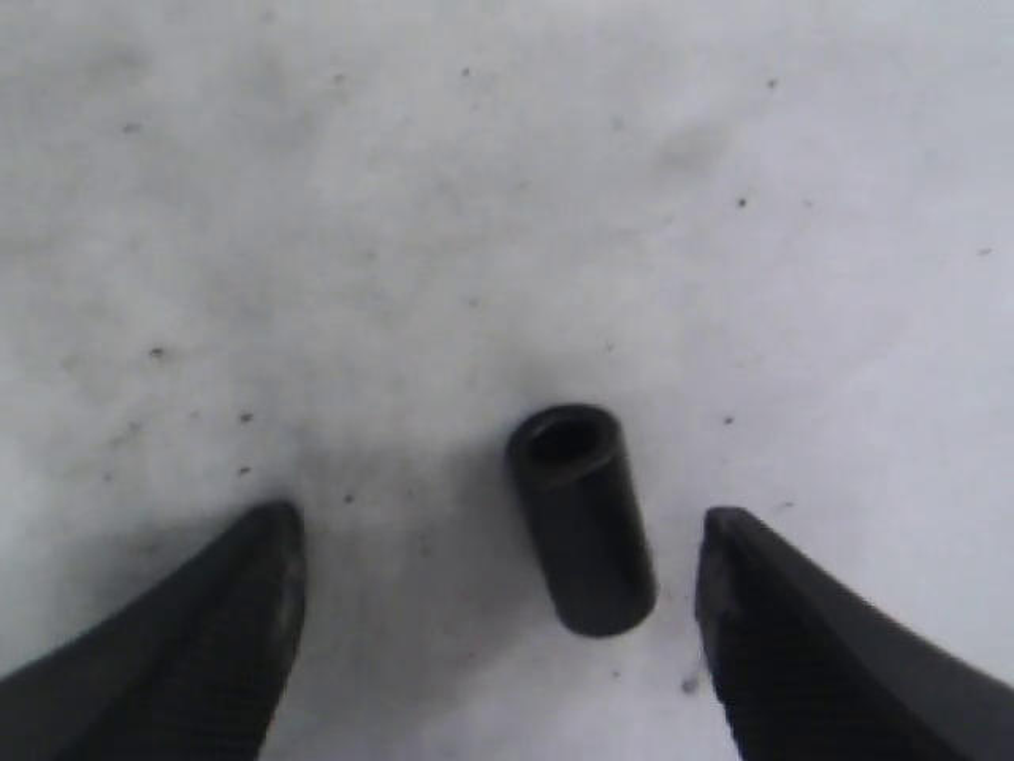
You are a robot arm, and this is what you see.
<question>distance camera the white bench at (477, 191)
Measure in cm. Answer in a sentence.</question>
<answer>The white bench at (477, 191) has a depth from the camera of 10.4 cm.</answer>
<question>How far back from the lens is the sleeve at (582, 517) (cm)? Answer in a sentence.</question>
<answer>The camera is separated from the sleeve at (582, 517) by 12.0 cm.</answer>
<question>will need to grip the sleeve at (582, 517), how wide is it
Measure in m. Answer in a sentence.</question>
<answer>A grasp on the sleeve at (582, 517) requires a jaw opening of about 0.019 m.</answer>
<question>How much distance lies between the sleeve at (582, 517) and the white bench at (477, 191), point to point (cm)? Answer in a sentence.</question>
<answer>The distance separating the sleeve at (582, 517) and the white bench at (477, 191) is roughly 5.3 cm.</answer>
